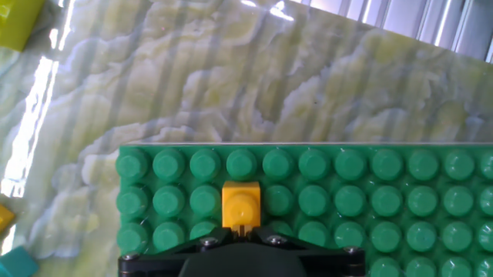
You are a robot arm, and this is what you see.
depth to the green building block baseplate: 306 mm
